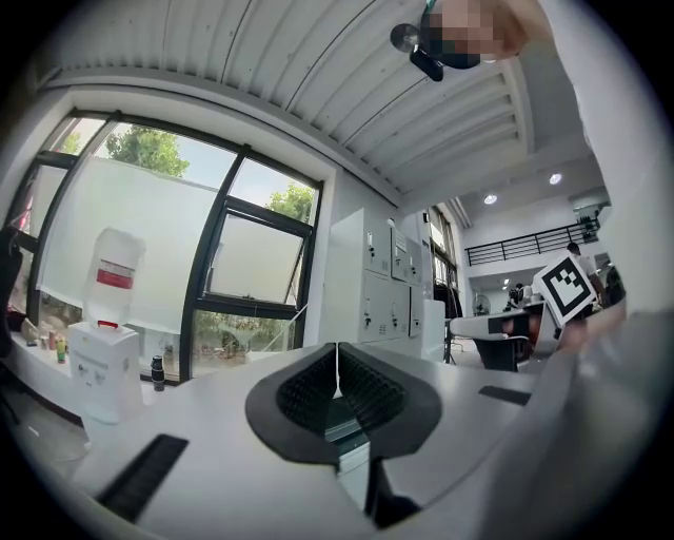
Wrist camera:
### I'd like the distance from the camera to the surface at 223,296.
Maybe 1.097 m.

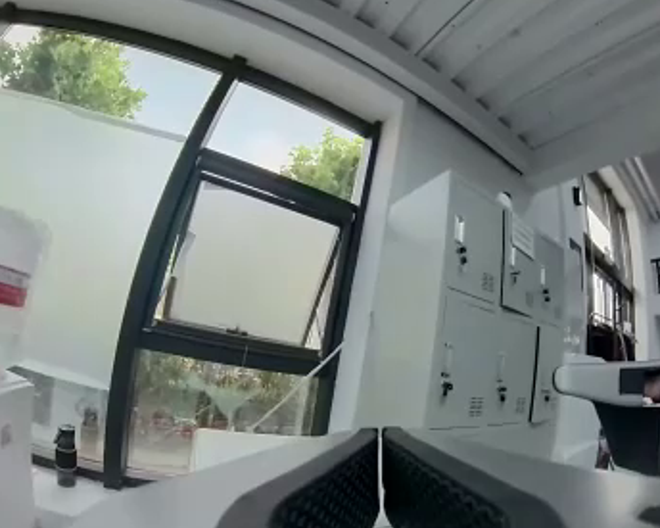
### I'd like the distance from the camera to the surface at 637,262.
Maybe 3.821 m.

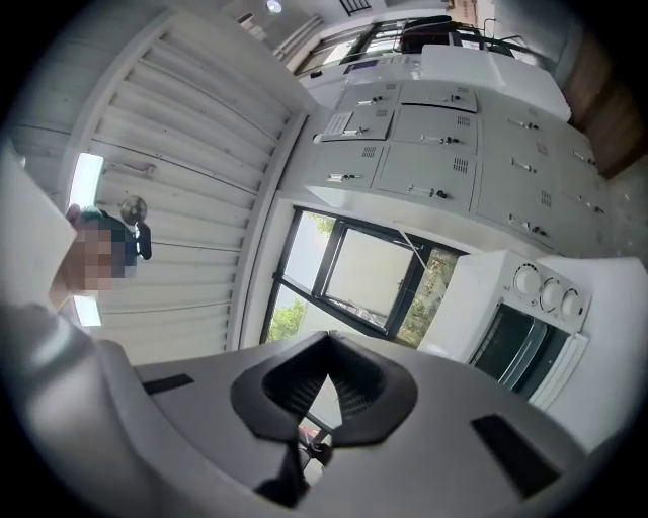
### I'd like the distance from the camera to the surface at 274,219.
Maybe 1.718 m.

